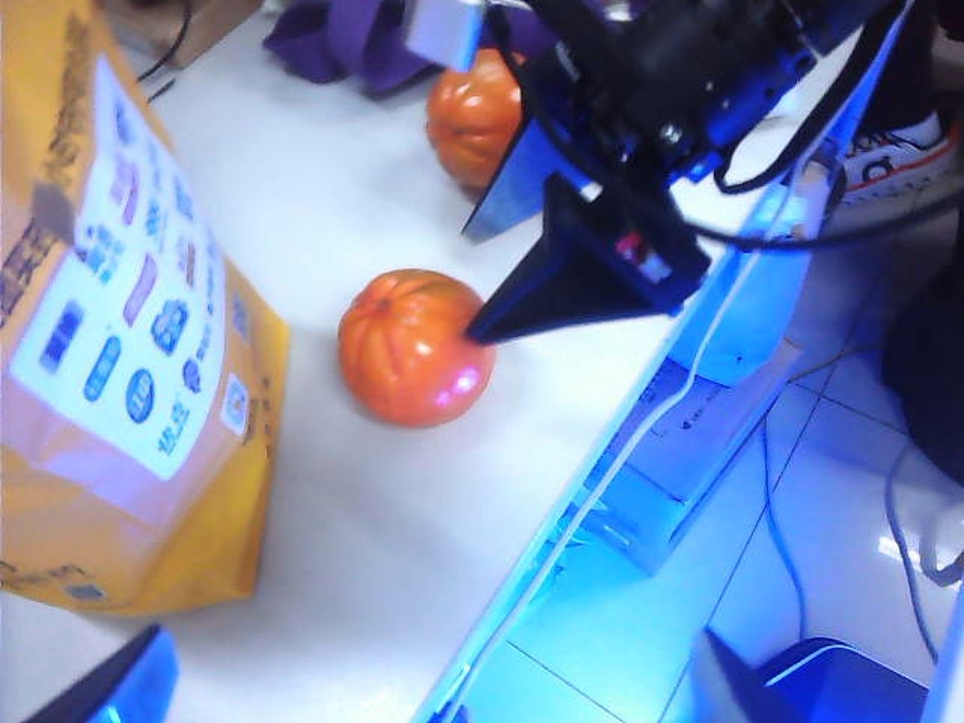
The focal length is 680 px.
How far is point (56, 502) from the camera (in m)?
0.20
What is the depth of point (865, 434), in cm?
110.1
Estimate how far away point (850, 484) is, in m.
1.07
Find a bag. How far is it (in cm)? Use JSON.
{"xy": [128, 333], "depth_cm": 20.6}
